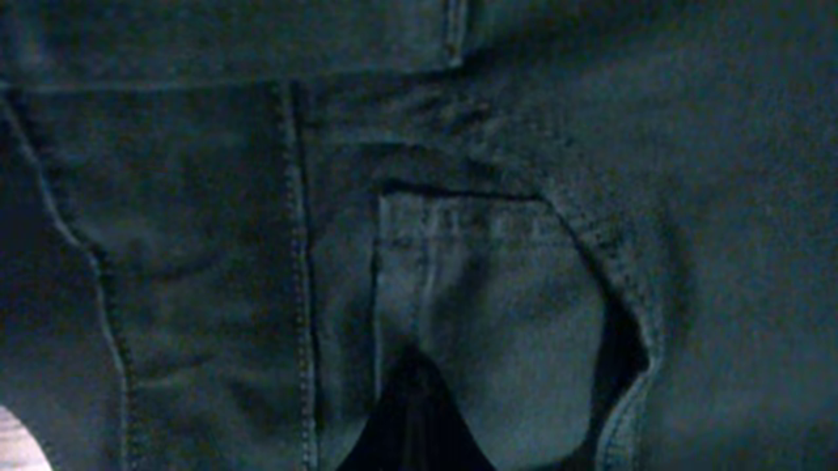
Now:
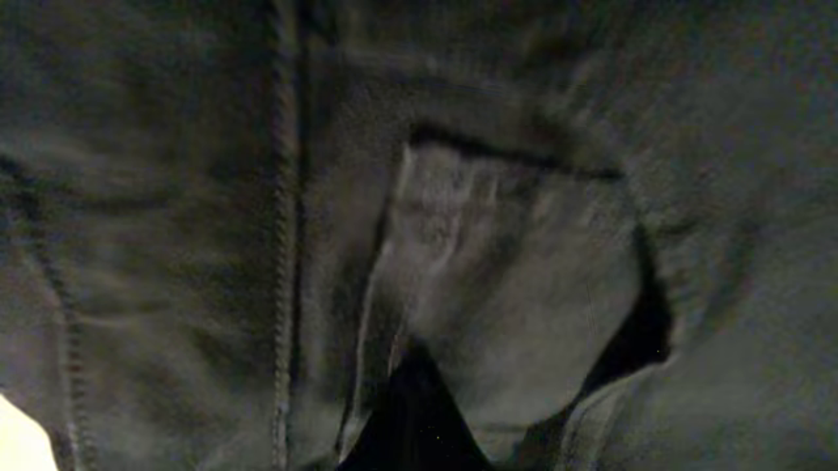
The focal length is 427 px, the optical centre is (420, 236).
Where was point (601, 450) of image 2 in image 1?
out of view
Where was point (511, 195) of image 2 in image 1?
moved
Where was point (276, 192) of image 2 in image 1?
moved
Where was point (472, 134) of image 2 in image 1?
moved
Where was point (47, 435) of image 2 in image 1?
out of view
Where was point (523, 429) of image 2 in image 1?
out of view
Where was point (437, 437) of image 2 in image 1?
on the gripper
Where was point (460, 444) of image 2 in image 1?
on the gripper
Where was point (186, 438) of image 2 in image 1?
out of view
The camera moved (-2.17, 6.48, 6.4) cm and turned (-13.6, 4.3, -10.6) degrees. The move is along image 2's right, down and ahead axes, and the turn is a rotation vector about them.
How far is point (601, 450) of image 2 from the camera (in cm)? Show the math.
Match in image 1: out of view, so can't triangulate
Depth ≈ 12.3 cm
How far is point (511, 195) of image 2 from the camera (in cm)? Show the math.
Match in image 1: it moved, so can't triangulate
Depth ≈ 8.4 cm
